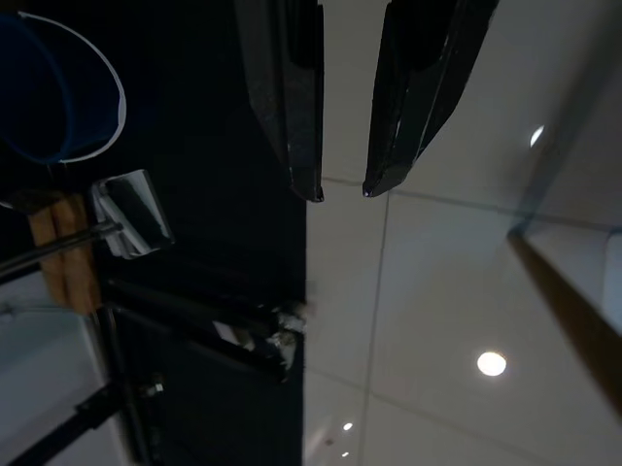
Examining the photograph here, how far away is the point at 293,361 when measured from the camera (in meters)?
1.122

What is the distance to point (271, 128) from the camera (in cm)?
7.7

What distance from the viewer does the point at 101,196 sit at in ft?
3.689

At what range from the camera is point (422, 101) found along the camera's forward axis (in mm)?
72

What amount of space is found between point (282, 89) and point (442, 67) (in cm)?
2.8

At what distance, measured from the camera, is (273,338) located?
1059mm

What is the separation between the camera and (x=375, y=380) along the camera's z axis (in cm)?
100.0

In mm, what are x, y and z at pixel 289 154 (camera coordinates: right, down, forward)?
(-5, -18, 83)

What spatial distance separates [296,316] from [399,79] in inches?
39.17

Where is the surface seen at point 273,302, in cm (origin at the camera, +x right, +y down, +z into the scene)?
(-10.6, 17.9, 108.8)

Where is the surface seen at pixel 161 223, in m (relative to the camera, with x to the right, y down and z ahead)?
(-0.478, -0.048, 1.232)

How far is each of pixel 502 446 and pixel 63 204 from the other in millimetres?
1330

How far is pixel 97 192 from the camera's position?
1123 mm

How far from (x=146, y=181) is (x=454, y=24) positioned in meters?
1.203

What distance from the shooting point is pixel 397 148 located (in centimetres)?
8.1

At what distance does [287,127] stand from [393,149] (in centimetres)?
2.3

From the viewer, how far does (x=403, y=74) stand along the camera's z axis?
0.068 metres

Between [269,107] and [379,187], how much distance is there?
0.125 feet

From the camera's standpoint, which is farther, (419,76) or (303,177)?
(303,177)
